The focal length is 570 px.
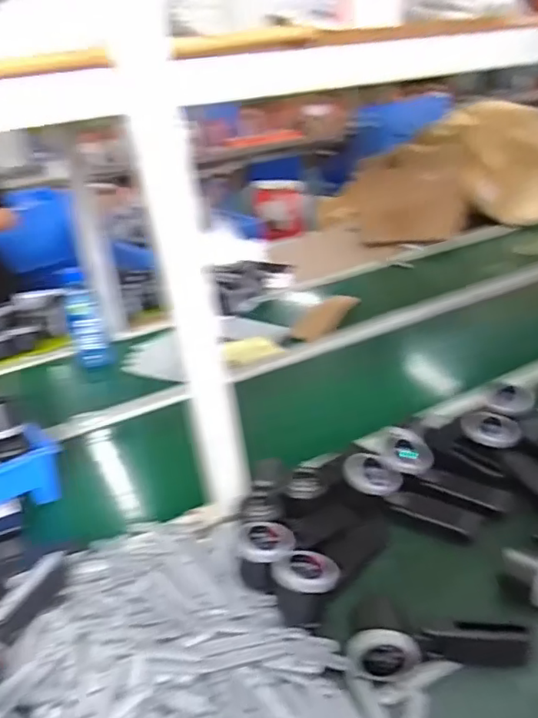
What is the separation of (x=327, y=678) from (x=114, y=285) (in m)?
0.96

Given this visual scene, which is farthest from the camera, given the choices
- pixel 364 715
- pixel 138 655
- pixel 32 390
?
pixel 32 390

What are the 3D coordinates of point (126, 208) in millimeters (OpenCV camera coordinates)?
(-305, -321, 1224)

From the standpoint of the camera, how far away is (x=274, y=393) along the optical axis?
2458 mm

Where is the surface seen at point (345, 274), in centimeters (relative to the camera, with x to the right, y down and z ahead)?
(24.4, -27.0, 182.5)

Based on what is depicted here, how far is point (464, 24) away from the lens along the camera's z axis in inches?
29.18

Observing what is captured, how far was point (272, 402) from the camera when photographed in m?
2.48

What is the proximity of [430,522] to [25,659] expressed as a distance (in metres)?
0.47

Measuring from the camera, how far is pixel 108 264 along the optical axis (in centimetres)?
126.6

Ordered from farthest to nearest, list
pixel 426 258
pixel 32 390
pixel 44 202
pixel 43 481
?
pixel 44 202
pixel 426 258
pixel 32 390
pixel 43 481

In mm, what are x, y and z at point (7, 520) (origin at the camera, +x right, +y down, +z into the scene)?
(-368, 227, 807)

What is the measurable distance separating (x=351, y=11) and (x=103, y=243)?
0.71 meters

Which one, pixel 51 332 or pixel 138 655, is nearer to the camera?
pixel 138 655

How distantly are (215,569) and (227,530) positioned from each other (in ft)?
0.18

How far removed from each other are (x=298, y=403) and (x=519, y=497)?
5.704 ft

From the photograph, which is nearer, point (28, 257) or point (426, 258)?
point (426, 258)

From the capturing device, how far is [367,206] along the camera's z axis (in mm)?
2146

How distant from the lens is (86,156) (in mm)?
1187

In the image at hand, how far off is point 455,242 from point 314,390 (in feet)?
2.90

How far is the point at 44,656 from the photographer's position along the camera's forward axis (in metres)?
0.58

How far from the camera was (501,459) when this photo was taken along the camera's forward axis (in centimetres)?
75.1

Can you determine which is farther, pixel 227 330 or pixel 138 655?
pixel 227 330

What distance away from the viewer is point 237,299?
139.2 cm
